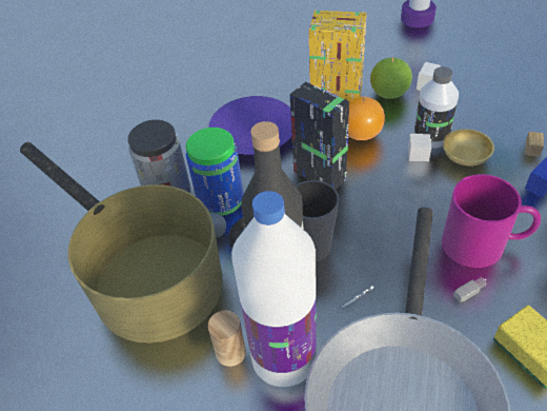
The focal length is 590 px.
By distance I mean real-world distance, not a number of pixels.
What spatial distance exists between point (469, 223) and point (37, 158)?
637mm

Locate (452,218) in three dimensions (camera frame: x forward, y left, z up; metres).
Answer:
(0.837, -0.254, -0.019)

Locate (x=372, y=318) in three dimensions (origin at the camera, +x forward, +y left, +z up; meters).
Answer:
(0.773, -0.131, -0.149)

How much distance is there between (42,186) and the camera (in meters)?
1.041

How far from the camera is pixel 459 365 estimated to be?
753 mm

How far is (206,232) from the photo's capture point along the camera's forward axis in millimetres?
877

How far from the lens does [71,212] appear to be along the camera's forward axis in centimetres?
99.4

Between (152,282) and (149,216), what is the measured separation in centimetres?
10.3

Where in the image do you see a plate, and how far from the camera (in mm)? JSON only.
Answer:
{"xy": [249, 114], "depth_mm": 1129}

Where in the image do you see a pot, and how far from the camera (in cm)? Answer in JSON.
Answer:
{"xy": [142, 256], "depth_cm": 91.6}

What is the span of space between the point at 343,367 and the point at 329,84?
54.5 centimetres

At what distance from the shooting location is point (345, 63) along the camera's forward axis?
1.057m

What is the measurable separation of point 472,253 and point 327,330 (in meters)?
0.238

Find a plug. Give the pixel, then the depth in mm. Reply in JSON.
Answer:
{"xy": [469, 289], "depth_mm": 828}

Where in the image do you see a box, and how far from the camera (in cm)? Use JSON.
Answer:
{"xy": [337, 52], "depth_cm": 104.3}

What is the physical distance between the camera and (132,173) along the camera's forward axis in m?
1.048

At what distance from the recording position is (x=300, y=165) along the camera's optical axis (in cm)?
99.9

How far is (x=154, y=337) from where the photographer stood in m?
0.807
